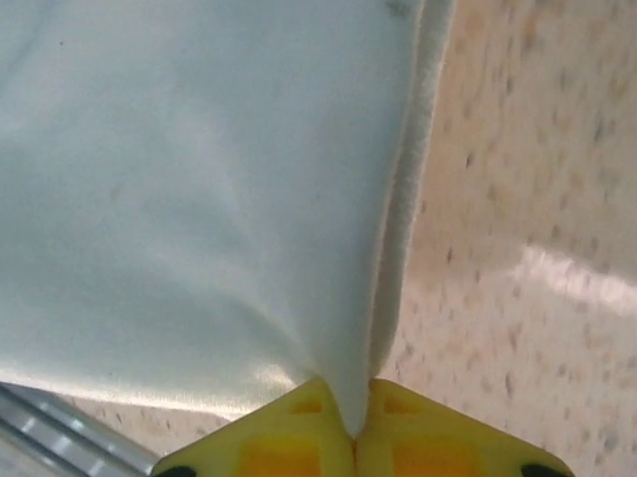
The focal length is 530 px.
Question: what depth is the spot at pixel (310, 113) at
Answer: approximately 0.122 m

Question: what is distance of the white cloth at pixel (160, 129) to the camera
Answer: approximately 0.140 m

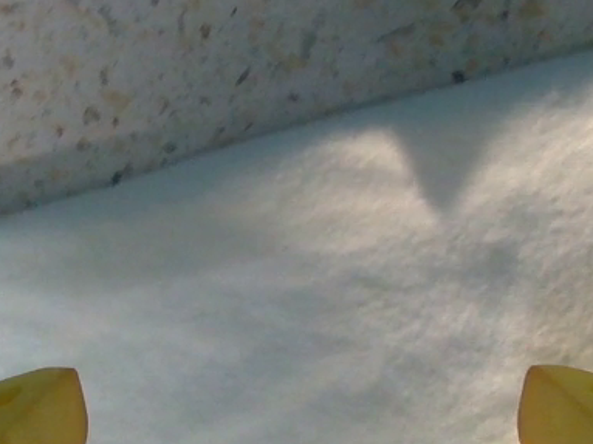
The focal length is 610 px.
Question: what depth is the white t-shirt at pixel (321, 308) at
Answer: approximately 0.112 m

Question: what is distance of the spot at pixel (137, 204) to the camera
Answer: approximately 0.114 m

